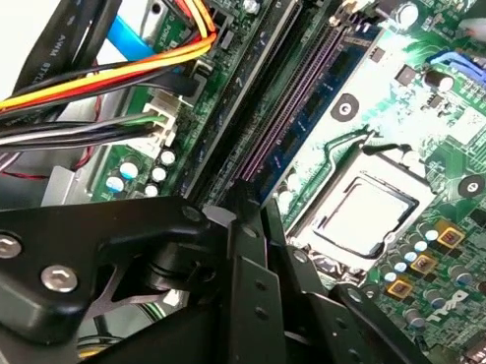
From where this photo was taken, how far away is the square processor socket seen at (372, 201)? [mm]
180 mm
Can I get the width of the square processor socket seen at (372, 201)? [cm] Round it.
5 cm
